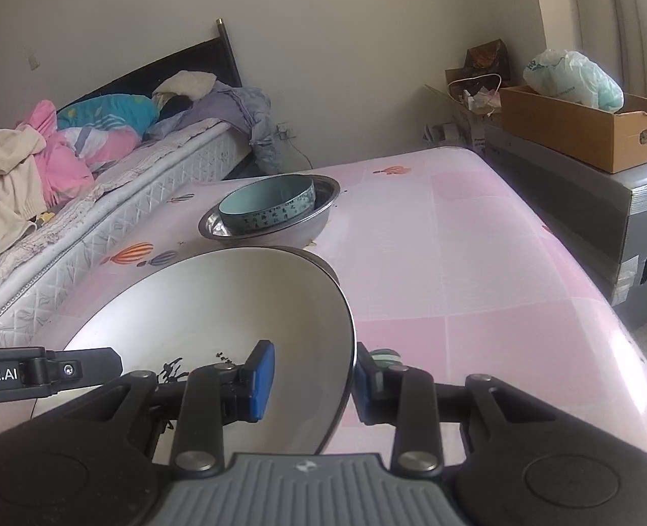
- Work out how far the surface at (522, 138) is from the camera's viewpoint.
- It's about 815 millimeters away.
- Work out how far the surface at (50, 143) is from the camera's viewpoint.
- It's about 925 millimeters away.
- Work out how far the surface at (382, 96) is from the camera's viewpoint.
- It's about 1764 millimeters away.
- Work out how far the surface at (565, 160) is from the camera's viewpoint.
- It's about 679 millimeters away.
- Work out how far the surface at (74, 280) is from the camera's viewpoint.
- It's about 735 millimeters away.
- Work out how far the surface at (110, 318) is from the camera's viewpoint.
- It's about 196 millimeters away.
